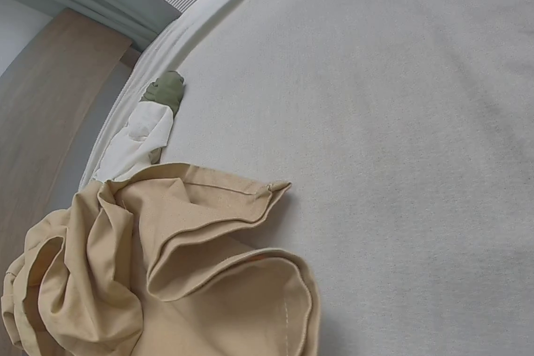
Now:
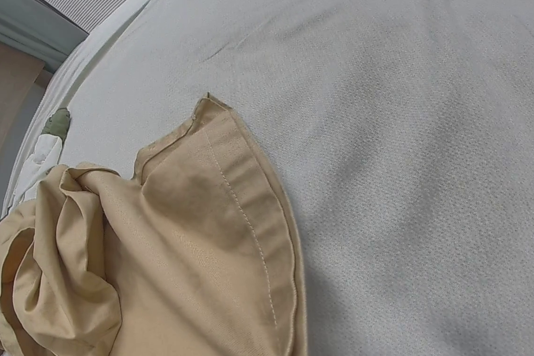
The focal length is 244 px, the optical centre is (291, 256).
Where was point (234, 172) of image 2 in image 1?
moved
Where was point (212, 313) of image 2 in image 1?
moved
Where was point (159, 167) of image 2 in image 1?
moved
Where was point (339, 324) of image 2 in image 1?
moved
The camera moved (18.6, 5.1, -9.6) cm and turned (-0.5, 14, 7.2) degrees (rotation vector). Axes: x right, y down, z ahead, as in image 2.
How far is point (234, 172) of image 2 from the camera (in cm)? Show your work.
Same point in image 1: it moved, so can't triangulate
Depth ≈ 12.2 cm
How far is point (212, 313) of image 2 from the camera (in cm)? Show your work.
Same point in image 1: it moved, so can't triangulate
Depth ≈ 11.7 cm
